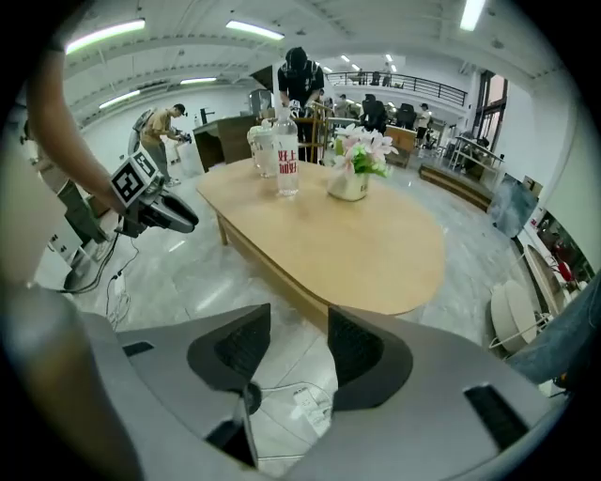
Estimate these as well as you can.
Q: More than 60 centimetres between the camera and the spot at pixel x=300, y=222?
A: No.
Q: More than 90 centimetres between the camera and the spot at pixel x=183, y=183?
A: Yes.
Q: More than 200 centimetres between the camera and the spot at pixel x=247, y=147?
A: No.
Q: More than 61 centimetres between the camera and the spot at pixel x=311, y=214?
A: No.
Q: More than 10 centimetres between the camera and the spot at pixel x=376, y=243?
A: Yes.
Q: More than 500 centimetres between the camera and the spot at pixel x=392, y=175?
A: No.
